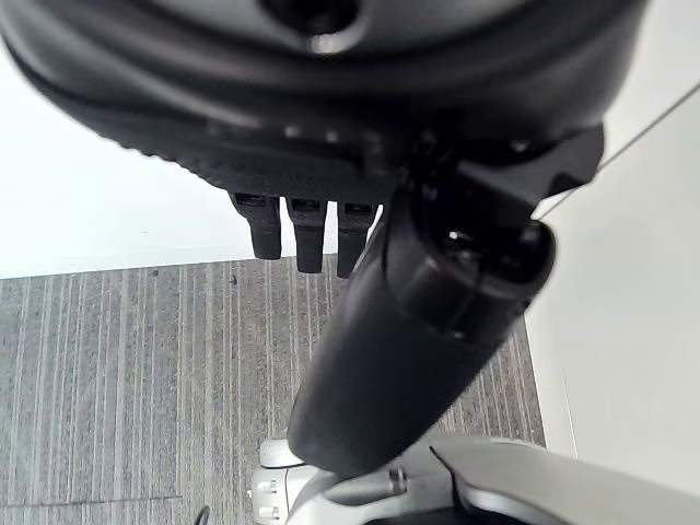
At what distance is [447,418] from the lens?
0.60 meters

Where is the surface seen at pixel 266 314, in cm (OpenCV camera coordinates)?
(-19.5, 7.7, 64.9)

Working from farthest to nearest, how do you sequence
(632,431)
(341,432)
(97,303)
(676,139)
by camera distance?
(97,303) → (632,431) → (676,139) → (341,432)

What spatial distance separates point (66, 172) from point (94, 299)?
1.323 ft

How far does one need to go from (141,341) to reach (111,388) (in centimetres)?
10.0

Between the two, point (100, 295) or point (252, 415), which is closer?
point (252, 415)

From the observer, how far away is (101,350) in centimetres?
64.2

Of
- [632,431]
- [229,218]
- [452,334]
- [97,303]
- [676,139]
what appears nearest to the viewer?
[452,334]

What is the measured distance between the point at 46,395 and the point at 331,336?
2.797ft

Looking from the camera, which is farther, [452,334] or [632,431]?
[632,431]

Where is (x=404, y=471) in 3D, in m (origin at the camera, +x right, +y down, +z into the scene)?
(0.009, 0.046, 0.077)

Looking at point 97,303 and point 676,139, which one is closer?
point 676,139

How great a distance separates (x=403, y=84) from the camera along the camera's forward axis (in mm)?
45

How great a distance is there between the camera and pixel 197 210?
0.47 m

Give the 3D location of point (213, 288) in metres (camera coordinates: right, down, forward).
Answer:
(-0.303, 0.026, 0.662)

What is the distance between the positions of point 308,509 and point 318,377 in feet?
0.12

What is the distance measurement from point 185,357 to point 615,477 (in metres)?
0.71

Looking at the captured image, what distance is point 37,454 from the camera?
23.84 inches

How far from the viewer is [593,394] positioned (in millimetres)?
436

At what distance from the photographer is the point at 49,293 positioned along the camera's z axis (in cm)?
66.6

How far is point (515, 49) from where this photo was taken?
4.0 centimetres

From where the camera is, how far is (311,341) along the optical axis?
63.8 cm

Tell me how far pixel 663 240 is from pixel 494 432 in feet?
1.40
